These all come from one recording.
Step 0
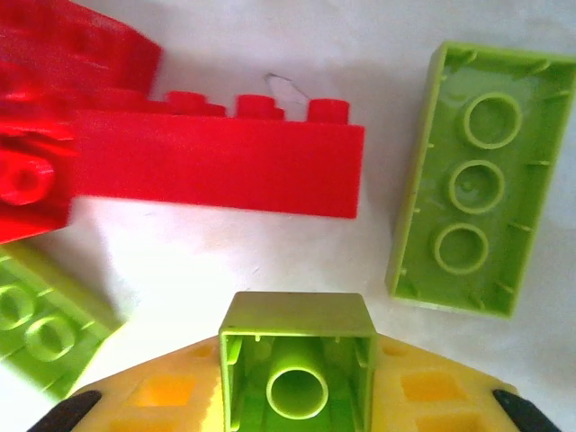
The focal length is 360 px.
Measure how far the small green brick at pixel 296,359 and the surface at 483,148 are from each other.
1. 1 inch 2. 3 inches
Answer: 2
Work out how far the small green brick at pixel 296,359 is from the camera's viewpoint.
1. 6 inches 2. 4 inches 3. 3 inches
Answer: 3
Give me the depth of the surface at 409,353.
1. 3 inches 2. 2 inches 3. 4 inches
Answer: 1
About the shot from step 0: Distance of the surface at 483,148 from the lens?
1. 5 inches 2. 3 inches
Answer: 2
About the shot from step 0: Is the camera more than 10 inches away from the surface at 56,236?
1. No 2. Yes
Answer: 1
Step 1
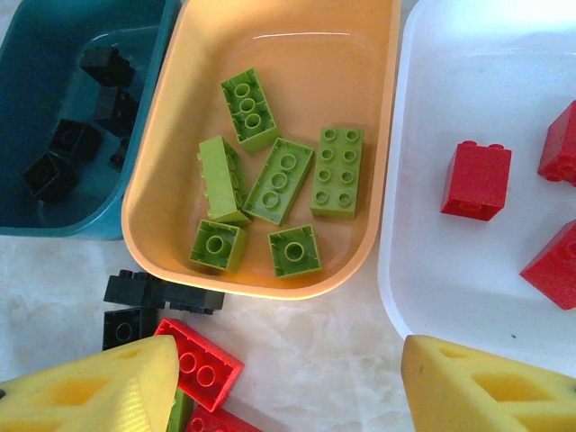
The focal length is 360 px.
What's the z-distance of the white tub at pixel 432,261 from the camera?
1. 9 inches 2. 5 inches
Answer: 1
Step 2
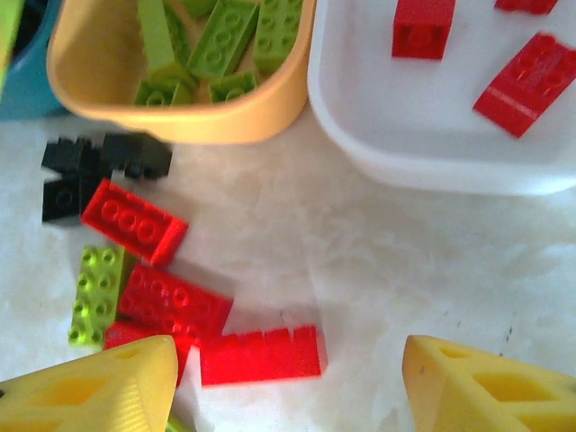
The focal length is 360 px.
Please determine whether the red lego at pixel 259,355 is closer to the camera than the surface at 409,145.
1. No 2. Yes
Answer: 2
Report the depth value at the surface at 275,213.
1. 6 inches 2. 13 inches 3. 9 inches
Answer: 3
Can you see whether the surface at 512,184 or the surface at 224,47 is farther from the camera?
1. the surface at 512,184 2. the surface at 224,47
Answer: 2
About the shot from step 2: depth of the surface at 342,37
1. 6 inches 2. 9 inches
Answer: 2
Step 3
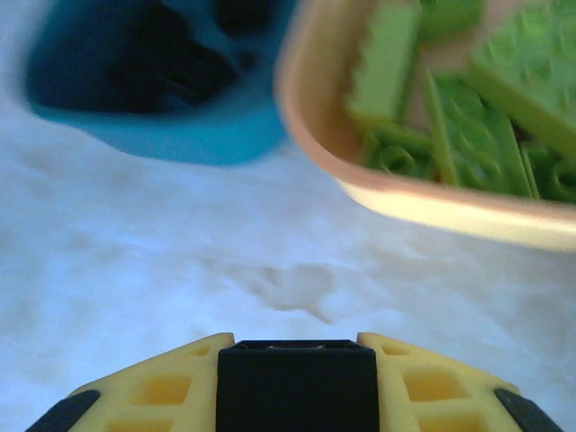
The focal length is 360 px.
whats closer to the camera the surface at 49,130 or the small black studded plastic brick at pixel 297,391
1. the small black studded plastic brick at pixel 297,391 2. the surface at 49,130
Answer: 1
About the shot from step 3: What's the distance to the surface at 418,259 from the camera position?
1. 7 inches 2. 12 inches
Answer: 1
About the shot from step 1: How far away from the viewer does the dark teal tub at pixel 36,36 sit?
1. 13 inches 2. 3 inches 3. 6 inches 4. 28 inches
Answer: 1
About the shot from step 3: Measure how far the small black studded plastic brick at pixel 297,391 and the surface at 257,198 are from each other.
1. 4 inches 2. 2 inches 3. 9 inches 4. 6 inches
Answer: 4
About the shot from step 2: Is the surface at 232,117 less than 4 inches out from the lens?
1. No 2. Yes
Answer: 1
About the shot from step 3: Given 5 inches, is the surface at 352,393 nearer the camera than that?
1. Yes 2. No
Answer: 1
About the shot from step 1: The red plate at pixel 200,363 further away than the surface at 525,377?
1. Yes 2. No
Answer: 1
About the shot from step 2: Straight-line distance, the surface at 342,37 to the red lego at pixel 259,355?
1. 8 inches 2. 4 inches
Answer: 1
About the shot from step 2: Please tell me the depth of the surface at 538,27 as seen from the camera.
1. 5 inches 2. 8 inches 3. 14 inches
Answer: 2
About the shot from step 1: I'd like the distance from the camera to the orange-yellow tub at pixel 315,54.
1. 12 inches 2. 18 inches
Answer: 1
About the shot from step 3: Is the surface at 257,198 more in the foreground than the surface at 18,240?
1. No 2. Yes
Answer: 2
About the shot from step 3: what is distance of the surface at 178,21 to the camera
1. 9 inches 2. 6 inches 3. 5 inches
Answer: 1
